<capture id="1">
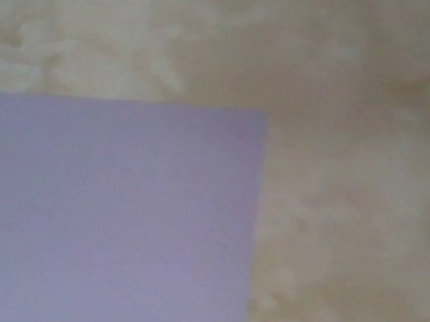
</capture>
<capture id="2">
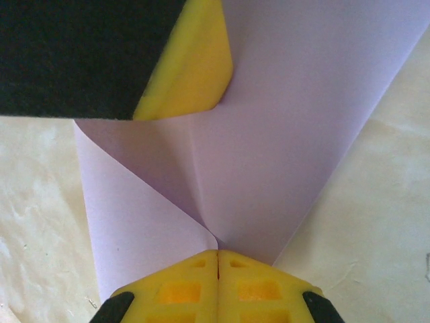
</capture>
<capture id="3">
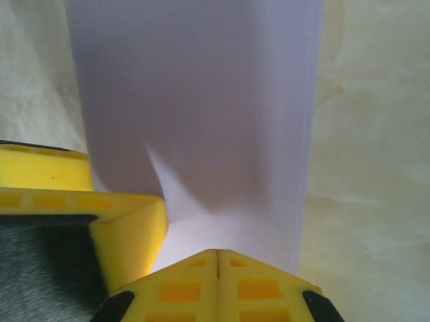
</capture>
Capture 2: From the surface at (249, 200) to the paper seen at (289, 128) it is 27 millimetres.
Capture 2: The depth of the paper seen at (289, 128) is 84 millimetres.
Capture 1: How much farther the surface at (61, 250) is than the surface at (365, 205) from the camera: 36 millimetres.
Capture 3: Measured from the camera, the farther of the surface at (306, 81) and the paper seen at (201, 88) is the paper seen at (201, 88).
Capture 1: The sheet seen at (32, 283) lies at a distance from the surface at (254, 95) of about 107 millimetres.
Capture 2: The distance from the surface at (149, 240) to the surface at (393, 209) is 85 millimetres.
